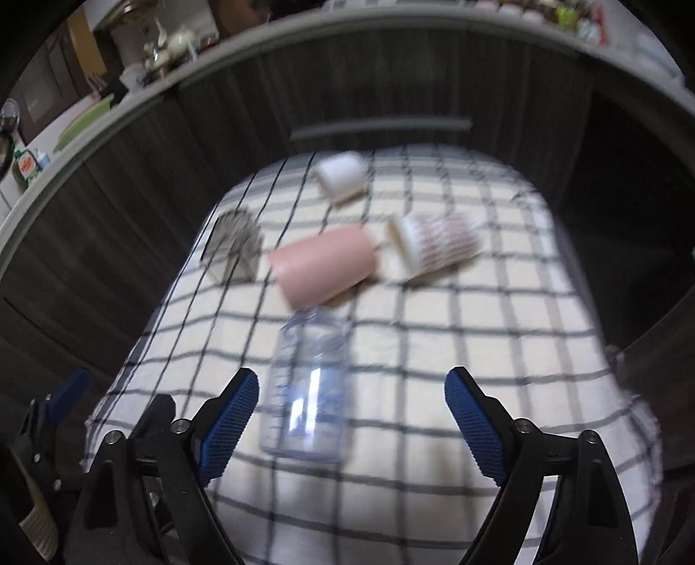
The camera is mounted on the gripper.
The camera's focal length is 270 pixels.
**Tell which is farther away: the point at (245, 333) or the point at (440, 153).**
The point at (440, 153)

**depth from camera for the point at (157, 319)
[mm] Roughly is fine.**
Approx. 323 mm

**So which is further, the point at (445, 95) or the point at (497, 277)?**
The point at (445, 95)

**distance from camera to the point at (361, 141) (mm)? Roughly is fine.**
Approx. 746 mm

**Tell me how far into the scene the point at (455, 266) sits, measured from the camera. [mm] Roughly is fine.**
Approx. 289 mm

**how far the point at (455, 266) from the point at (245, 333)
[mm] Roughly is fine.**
Approx. 251 mm

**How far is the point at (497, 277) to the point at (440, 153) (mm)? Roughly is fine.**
Approx. 295 mm

